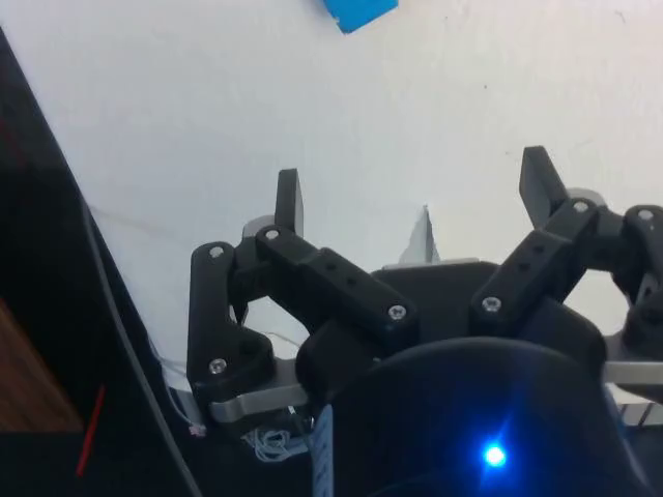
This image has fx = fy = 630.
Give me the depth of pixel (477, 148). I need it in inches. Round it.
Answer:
The distance from the camera to pixel (477, 148) is 25in.
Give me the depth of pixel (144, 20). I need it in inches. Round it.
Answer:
The distance from the camera to pixel (144, 20) is 22in.
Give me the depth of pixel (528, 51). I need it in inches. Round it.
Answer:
The distance from the camera to pixel (528, 51) is 22in.
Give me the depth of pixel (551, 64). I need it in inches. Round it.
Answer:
The distance from the camera to pixel (551, 64) is 23in.
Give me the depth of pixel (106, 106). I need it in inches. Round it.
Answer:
The distance from the camera to pixel (106, 106) is 24in.
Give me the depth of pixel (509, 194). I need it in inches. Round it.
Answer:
The distance from the camera to pixel (509, 194) is 27in.
